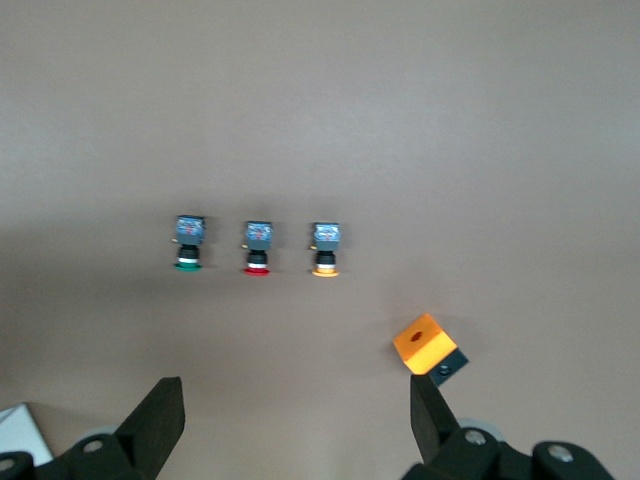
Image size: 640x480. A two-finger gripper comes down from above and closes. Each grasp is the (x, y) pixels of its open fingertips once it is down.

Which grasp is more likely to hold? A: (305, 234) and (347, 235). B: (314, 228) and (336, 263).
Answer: A

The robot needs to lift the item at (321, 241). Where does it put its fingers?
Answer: [[308, 246], [343, 248]]

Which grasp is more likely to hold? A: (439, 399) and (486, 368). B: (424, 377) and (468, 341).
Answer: B

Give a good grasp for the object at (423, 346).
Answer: [[427, 373], [445, 320]]

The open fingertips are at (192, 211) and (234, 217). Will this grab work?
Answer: No

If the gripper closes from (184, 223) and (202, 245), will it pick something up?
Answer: No

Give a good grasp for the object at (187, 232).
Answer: [[173, 239], [210, 243]]

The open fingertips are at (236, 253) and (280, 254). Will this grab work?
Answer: Yes

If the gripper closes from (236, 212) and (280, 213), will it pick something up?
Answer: No

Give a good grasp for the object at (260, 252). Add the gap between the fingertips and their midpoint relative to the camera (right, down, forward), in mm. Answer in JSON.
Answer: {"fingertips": [[242, 245], [278, 248]], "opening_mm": 52, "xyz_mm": [-91, 8, 571]}

